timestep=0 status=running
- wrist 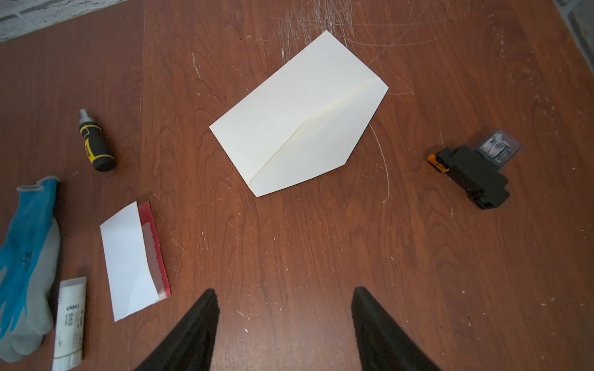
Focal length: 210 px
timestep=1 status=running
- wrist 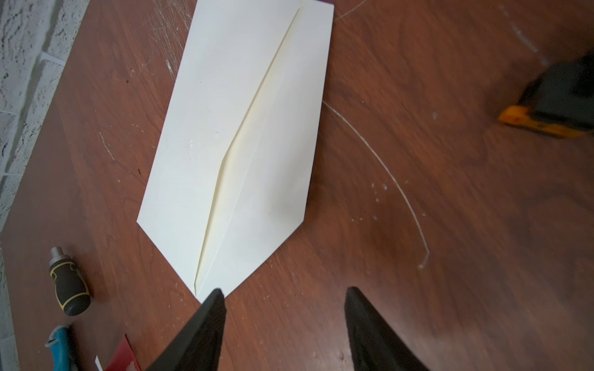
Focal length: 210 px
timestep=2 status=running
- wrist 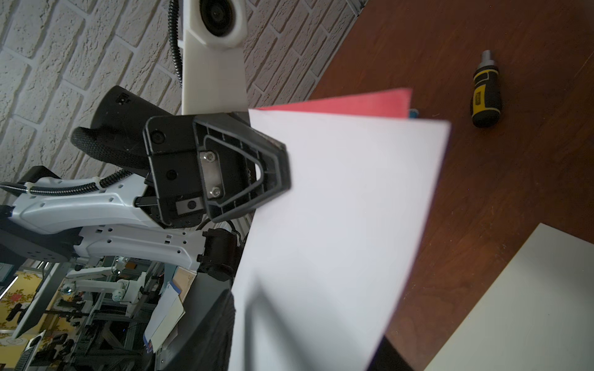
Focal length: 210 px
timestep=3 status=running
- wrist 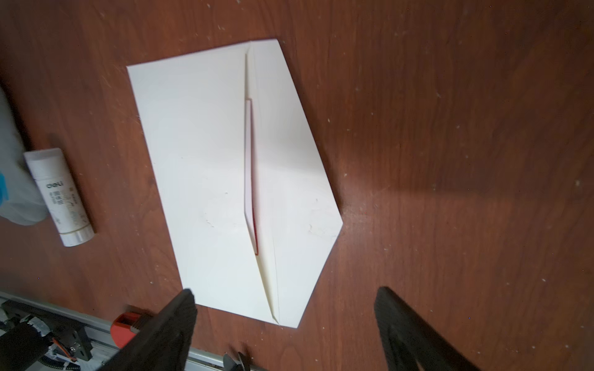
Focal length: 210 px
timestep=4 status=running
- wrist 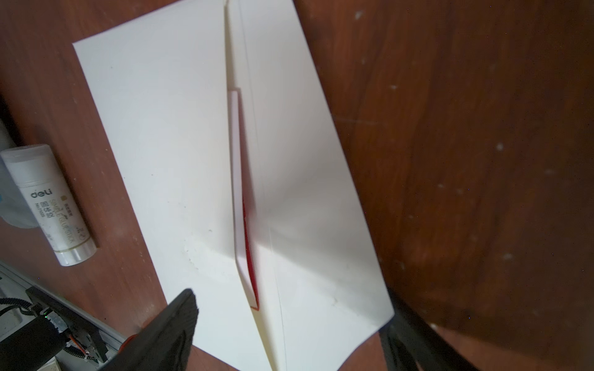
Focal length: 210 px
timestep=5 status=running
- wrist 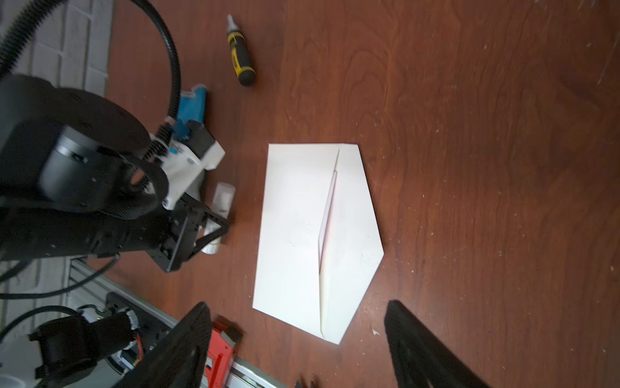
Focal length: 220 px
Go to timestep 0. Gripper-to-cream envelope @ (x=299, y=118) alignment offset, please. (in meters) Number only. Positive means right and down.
[0.023, -0.031]
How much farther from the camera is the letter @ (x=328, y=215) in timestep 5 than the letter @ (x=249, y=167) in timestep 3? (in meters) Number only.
0.107
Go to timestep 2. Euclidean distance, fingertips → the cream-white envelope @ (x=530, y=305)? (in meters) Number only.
0.256
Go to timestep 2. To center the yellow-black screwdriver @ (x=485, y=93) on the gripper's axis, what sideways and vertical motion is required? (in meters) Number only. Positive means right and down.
[0.262, -0.061]
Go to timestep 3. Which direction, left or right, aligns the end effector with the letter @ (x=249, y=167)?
left
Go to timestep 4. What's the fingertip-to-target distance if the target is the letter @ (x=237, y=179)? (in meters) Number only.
0.056
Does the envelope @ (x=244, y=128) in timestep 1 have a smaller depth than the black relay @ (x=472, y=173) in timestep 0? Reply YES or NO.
YES
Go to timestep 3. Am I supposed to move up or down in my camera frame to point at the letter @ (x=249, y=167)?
up
